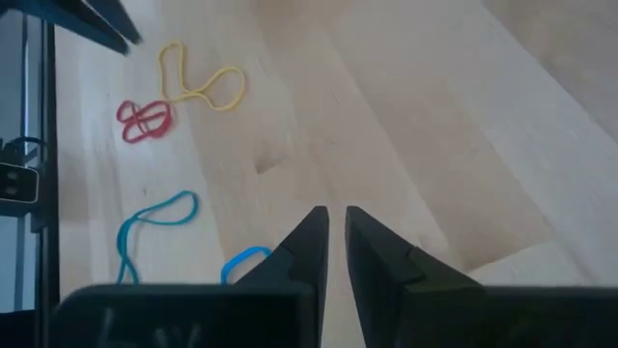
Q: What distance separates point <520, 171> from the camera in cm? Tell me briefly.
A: Around 16.6 centimetres.
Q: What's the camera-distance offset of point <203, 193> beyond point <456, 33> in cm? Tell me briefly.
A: Around 4.9 centimetres, I think.
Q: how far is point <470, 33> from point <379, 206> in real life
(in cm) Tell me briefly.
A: Straight line: 12.5 centimetres.
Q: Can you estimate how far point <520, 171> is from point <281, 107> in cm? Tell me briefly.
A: About 16.2 centimetres.
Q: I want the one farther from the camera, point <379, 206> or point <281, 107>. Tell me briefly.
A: Point <281, 107>, I'd say.
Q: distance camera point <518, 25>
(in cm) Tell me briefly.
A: Maybe 18.7 centimetres.
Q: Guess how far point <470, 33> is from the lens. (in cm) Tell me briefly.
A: 19.8 centimetres or so.
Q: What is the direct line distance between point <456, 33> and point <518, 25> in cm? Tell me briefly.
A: approx 3.4 centimetres
